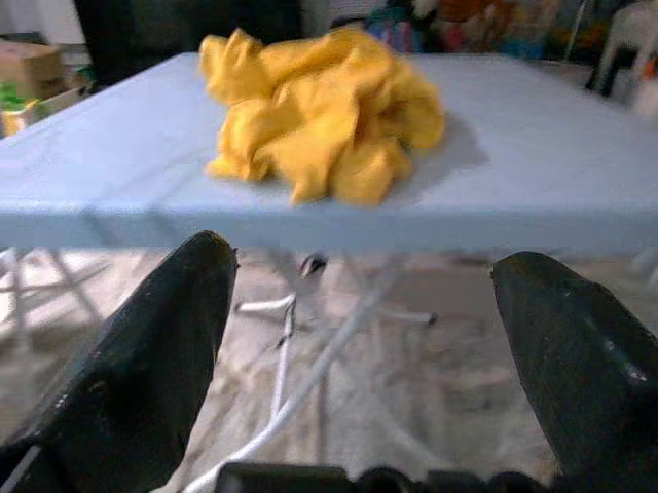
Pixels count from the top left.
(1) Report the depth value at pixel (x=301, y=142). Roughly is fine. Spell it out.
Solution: Thirteen inches.
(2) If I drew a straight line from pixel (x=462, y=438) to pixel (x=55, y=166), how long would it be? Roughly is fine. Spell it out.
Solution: Thirty-six inches.
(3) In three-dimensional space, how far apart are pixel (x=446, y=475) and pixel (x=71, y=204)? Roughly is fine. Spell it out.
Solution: Fifteen inches.
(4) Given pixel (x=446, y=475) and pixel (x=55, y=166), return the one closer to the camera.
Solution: Pixel (x=446, y=475).
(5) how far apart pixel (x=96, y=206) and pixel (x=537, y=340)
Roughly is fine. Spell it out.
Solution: Fourteen inches.
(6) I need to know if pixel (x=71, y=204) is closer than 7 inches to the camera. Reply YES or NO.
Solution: NO.
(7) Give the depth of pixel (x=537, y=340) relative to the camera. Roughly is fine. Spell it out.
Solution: Three inches.
